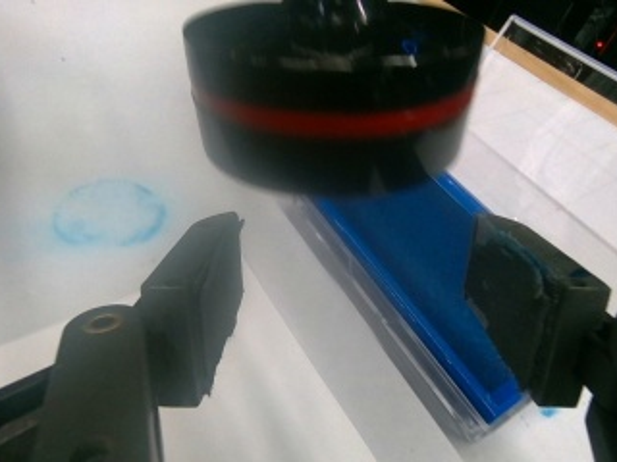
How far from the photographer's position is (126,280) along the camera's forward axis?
0.177 m

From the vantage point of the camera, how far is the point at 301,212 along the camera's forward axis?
216 millimetres

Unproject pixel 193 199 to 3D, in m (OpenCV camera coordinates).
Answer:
(-0.058, -0.016, 0.214)

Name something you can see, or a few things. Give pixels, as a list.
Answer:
- red band (332, 120)

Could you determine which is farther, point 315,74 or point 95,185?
point 95,185

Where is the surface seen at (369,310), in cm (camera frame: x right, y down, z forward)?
(2.7, 3.5, 18.4)

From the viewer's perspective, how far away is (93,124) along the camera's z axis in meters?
0.243

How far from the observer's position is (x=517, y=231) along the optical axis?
87 millimetres

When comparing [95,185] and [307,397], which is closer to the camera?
[307,397]

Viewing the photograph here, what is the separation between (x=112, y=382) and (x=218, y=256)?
31mm

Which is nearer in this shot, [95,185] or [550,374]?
[550,374]

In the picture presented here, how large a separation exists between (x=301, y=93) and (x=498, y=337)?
0.213ft

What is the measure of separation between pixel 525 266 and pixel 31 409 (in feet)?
0.279

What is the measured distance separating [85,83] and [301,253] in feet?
0.609

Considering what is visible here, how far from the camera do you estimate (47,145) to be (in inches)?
8.87

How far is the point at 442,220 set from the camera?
0.687 ft

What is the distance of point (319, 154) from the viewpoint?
58 millimetres

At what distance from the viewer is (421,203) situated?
8.52 inches
